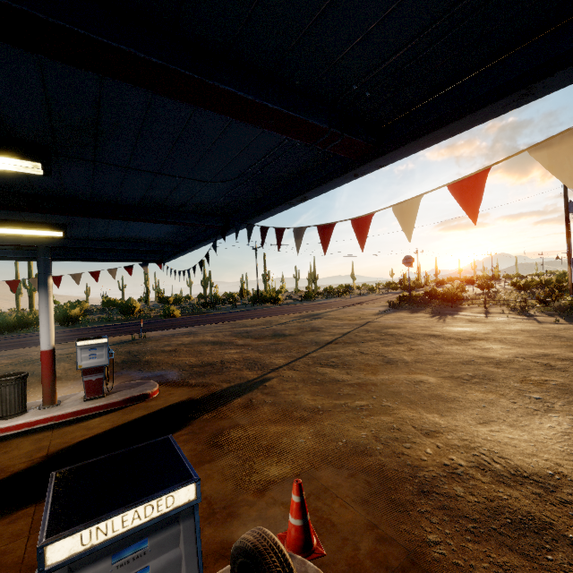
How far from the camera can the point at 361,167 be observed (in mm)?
3037

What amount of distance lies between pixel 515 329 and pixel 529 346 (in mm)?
3643

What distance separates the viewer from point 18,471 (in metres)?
4.68

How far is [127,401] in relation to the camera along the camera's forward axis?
24.0ft

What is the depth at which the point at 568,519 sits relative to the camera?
10.6ft

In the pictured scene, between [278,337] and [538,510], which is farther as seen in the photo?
[278,337]

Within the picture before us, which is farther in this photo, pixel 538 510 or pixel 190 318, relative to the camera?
pixel 190 318

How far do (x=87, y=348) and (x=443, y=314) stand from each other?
20.3 metres

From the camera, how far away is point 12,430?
6078 mm

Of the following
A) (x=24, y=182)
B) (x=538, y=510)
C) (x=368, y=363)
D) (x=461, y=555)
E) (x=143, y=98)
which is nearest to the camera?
(x=143, y=98)

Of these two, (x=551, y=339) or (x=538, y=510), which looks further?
(x=551, y=339)

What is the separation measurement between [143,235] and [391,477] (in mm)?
7308

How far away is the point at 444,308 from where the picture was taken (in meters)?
23.6

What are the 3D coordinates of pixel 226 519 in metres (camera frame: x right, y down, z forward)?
(-0.72, 2.83, 3.48)

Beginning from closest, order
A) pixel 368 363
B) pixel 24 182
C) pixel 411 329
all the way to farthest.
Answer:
pixel 24 182, pixel 368 363, pixel 411 329

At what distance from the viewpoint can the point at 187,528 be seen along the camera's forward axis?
1590 millimetres

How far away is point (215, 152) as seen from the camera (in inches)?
125

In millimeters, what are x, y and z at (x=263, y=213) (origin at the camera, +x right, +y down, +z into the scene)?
(-370, -1183, 4645)

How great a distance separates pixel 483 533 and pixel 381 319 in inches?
632

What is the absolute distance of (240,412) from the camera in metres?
6.68

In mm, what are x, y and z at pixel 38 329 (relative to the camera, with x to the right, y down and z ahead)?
(-19187, 3353, 22125)

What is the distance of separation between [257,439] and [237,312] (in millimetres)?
24547

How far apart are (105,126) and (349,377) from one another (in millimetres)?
8057
